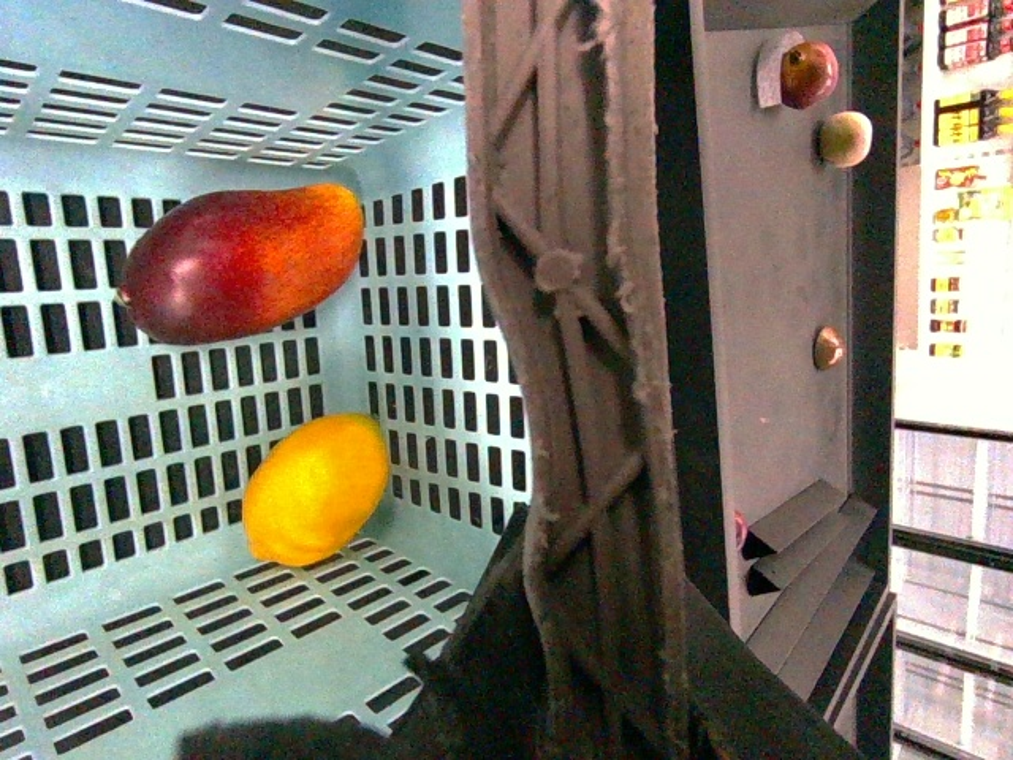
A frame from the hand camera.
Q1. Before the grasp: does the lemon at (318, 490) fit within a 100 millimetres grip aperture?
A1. Yes

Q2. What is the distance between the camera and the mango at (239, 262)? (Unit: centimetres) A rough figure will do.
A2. Approximately 27 centimetres.

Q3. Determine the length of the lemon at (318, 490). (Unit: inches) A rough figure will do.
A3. Probably 4 inches.

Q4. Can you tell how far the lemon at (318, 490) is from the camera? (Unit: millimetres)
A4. Roughly 320 millimetres from the viewpoint.

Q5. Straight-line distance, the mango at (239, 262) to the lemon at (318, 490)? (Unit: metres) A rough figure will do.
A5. That's roughly 0.12 metres.

